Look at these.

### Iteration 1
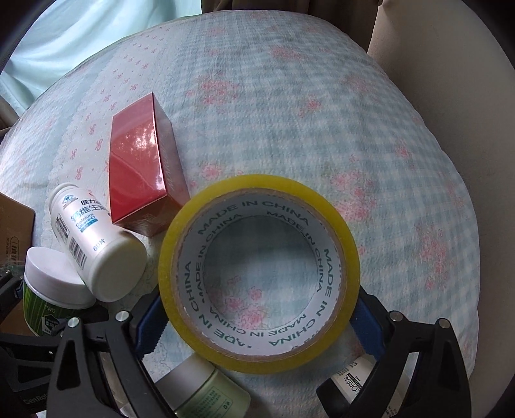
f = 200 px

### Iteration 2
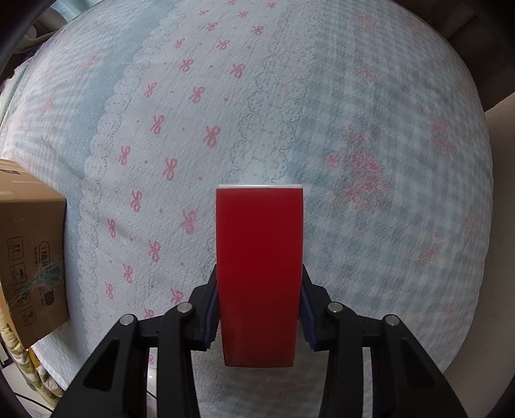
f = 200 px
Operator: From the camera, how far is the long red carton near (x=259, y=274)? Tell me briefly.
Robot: Looks like 8.7 cm.
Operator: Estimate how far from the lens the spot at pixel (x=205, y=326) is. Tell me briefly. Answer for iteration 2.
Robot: 6.8 cm from the camera.
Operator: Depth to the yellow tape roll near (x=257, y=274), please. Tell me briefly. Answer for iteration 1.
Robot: About 11.6 cm.
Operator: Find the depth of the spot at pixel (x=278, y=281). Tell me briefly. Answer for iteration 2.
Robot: 8.6 cm, roughly.
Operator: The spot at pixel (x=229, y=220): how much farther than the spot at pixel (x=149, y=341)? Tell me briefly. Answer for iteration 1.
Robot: 3.9 cm behind.
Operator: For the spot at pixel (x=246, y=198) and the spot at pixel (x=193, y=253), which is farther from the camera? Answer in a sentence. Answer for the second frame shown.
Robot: The spot at pixel (x=193, y=253) sits farther back.
